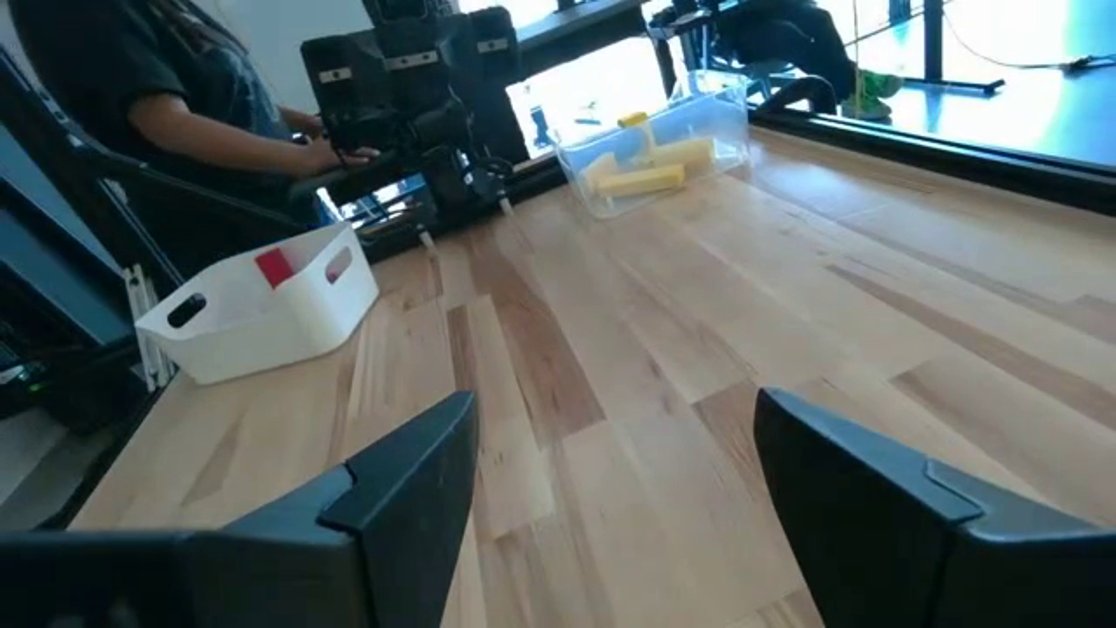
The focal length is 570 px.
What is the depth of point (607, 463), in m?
0.305
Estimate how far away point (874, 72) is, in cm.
308.3
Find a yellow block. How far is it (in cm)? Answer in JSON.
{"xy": [653, 180], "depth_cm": 58.4}
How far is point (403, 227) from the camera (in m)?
0.719
